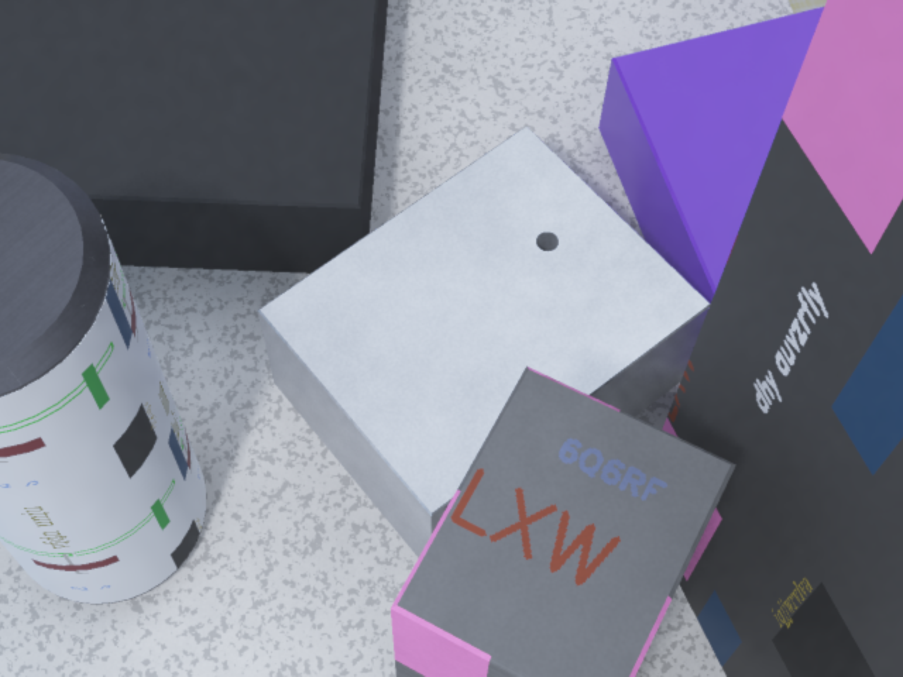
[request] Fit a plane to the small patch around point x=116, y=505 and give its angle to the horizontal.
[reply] about 90 deg
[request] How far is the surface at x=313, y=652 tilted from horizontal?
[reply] about 0 deg
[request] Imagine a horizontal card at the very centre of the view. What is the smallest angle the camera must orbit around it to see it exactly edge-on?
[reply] about 63 deg
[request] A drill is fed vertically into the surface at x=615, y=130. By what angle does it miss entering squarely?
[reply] about 90 deg
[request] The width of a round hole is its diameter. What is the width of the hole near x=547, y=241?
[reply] about 6 millimetres
